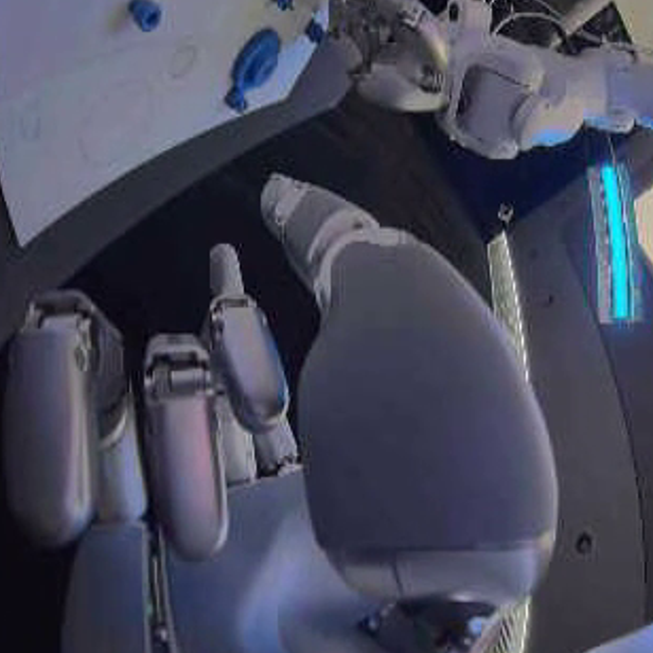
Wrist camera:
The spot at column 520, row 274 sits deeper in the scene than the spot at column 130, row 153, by 202 cm.
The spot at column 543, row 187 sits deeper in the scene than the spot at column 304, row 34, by 192 cm.
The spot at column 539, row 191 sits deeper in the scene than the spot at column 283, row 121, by 174 cm.
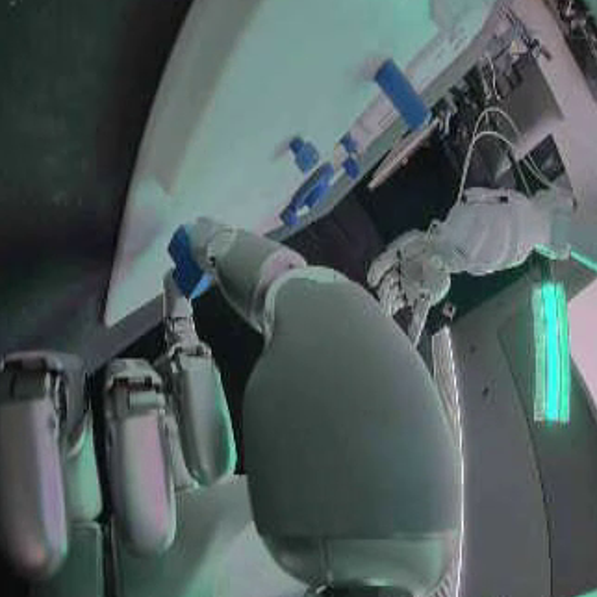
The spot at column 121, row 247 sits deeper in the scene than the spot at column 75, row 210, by 3 cm.
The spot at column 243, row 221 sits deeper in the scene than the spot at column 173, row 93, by 15 cm.
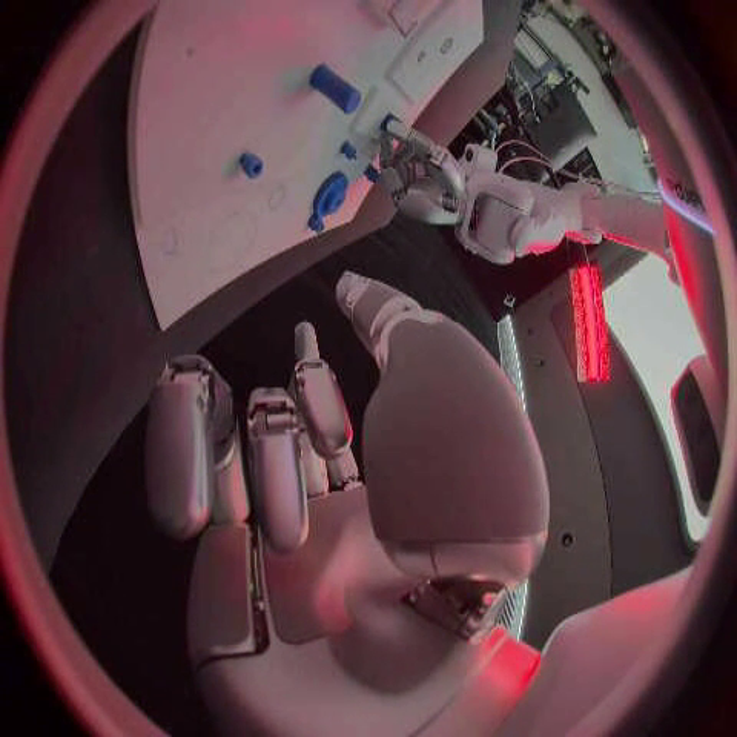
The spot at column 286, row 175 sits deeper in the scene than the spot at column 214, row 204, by 5 cm.
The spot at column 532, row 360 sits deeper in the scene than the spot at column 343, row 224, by 144 cm.
